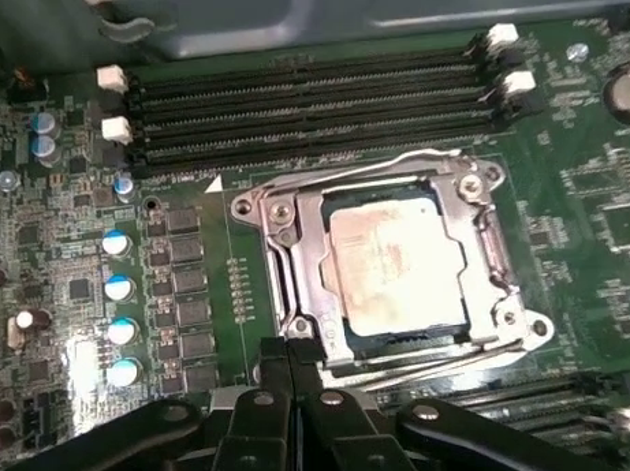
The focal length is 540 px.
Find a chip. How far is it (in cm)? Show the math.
Pixel: (194, 313)
Opposite edges: (176, 316), (209, 309)
Span in the image = √((209 − 176)² + (316 − 309)²) = 34 px
True span ≈ 1.1 cm
Distance from the camera = focal length × true span / span in the image = 540 × 1.1 / 34 = 17.5 cm
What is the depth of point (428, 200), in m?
0.190
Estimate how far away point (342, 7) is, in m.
0.200
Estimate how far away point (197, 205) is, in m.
0.194
